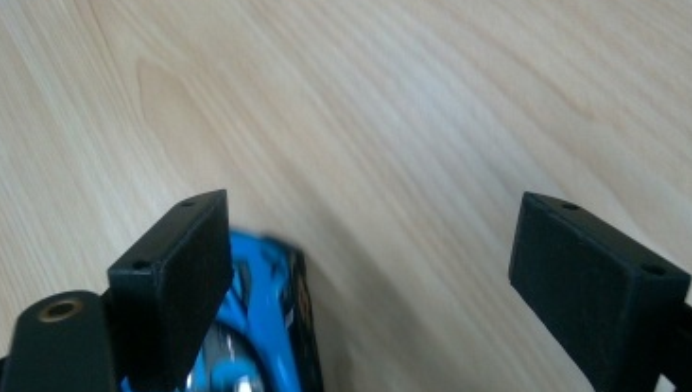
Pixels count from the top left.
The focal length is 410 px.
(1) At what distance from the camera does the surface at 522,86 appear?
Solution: Roughly 16.6 cm.
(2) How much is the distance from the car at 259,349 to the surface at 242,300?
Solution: approx 1.6 cm
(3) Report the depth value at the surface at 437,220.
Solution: That's 15.2 cm.
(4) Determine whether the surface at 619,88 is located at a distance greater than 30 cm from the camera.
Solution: no
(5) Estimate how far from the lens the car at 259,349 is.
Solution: Roughly 12.2 cm from the viewpoint.
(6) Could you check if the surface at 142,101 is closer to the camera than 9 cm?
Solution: no
